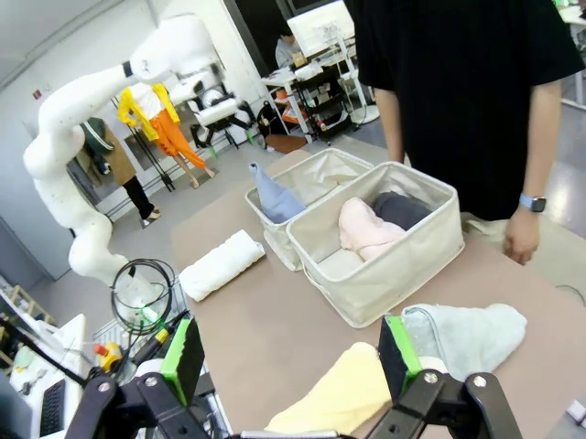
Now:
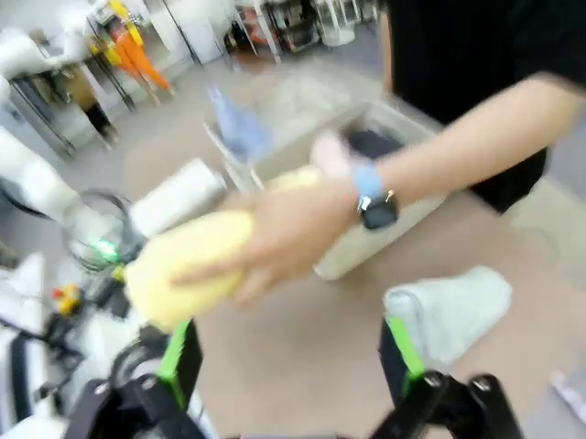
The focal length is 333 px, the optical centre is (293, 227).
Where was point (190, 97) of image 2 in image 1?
[226, 175]
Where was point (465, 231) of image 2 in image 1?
[482, 273]
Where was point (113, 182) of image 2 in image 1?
[152, 254]
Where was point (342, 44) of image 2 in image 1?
[370, 120]
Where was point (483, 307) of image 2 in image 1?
[499, 333]
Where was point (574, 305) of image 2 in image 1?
out of view
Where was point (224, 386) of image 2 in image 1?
[260, 424]
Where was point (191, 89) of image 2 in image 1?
[227, 168]
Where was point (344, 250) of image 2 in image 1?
[371, 295]
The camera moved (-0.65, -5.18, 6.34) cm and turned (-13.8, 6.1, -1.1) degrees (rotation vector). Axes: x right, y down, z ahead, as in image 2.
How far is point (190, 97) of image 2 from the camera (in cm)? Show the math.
Same point in image 1: (226, 175)
Lens distortion: too large to triangulate
Depth by eye: about 329.9 cm
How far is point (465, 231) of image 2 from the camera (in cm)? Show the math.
Same point in image 1: (482, 273)
Lens distortion: too large to triangulate
Depth by eye: about 51.5 cm
